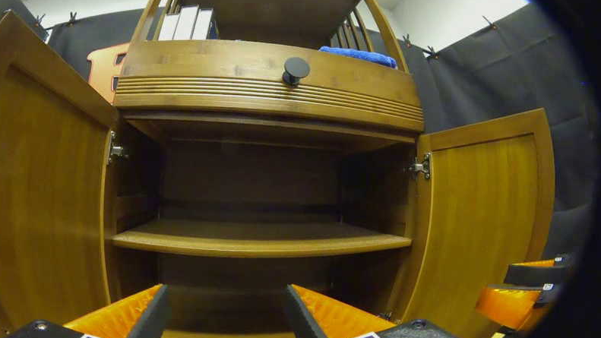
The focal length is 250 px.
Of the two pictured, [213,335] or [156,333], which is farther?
[213,335]

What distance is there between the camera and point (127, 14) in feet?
2.060

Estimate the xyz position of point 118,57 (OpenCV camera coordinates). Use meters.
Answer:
(-0.600, -0.464, 0.589)

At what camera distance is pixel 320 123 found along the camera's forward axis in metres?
0.371

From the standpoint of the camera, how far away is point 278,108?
13.47 inches

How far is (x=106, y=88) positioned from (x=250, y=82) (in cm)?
61.9

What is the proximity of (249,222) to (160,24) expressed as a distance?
0.601 meters

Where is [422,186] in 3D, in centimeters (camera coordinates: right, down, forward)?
(22.5, 3.4, 40.5)

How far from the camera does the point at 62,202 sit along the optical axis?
5.90 inches

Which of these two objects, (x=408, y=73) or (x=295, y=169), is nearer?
(x=408, y=73)

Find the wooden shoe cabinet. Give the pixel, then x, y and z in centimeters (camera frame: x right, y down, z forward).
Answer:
(270, 83), at (-3.9, -14.5, 34.5)

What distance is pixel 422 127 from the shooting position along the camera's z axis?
1.379 feet

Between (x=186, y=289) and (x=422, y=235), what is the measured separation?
0.637m

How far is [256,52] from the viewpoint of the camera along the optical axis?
1.147 feet

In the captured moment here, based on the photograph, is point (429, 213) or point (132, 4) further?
point (132, 4)

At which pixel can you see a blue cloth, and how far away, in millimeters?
(358, 55), 443 millimeters

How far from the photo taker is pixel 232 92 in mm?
325

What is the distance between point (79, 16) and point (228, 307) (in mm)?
1568

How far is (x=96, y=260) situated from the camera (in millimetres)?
212
